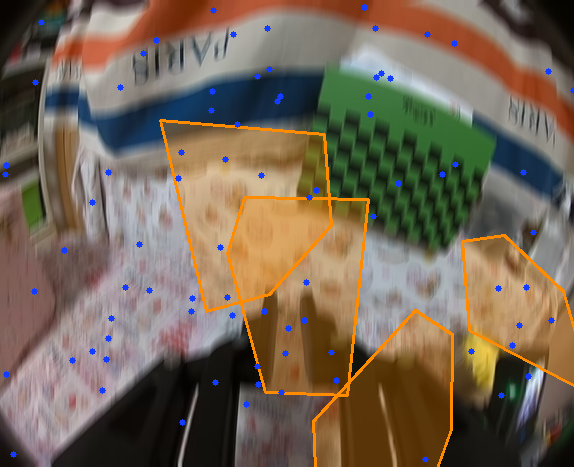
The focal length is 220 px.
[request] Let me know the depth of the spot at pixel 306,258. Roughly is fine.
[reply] 267 mm
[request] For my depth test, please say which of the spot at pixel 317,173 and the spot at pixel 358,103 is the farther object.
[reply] The spot at pixel 317,173
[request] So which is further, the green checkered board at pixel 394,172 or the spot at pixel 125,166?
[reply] The spot at pixel 125,166
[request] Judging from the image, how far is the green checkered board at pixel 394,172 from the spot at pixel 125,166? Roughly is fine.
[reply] 357 mm
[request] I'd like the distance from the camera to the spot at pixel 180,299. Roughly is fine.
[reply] 243 mm
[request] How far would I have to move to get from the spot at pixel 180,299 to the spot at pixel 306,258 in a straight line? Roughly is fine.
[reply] 164 mm
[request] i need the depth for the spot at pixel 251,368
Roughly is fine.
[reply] 67 mm
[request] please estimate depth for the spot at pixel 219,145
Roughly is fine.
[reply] 238 mm
